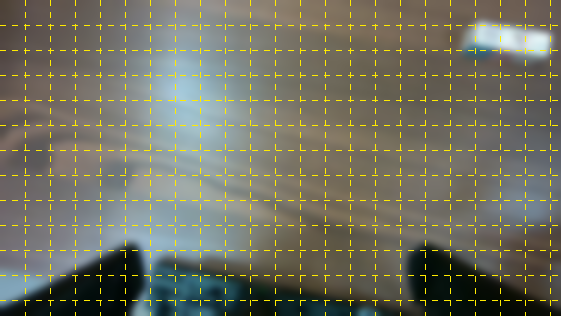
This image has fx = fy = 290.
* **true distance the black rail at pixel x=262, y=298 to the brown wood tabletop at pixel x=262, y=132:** 21.2 cm.
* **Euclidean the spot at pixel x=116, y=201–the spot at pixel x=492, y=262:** 51.5 cm.
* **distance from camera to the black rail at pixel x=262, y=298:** 34.8 cm.
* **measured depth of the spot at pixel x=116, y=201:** 39.7 cm.
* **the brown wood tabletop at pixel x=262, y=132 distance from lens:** 39.2 cm.
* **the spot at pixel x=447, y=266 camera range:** 8.0 cm.
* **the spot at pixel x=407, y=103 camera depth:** 38.6 cm.
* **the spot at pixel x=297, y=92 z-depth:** 39.3 cm.
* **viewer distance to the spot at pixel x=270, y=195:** 38.7 cm.
